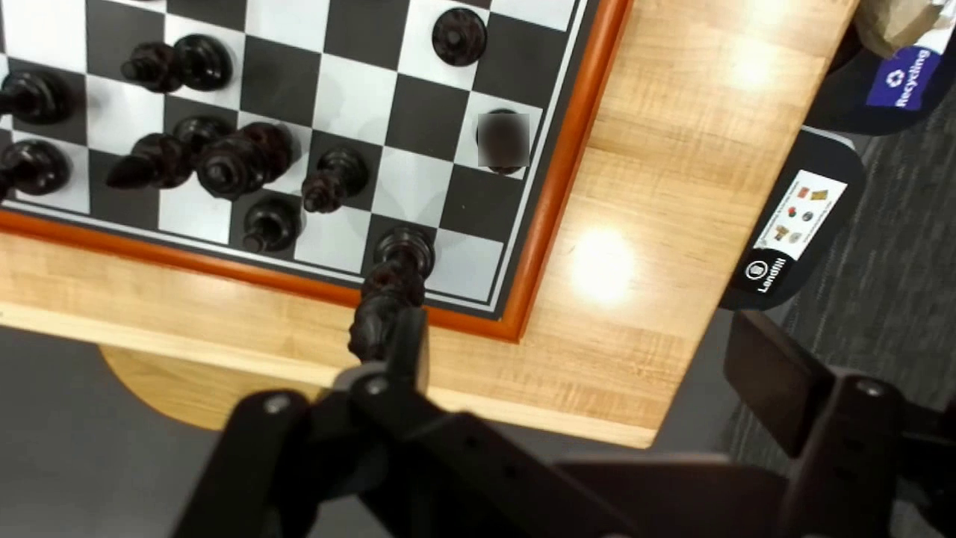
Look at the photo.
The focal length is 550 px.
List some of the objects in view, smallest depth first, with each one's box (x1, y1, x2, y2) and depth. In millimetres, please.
1. black chess piece: [432, 8, 488, 67]; 222 mm
2. black chess piece: [196, 123, 293, 200]; 241 mm
3. black chess piece: [106, 117, 231, 190]; 245 mm
4. black chess piece: [120, 34, 232, 93]; 271 mm
5. black chess piece: [0, 70, 72, 125]; 279 mm
6. black chess piece: [302, 146, 369, 214]; 286 mm
7. chess board: [0, 0, 630, 339]; 288 mm
8. black chess piece: [0, 140, 70, 200]; 293 mm
9. black chess piece: [348, 226, 435, 362]; 296 mm
10. black chess piece: [243, 198, 302, 253]; 303 mm
11. black recycling bin: [805, 25, 956, 135]; 758 mm

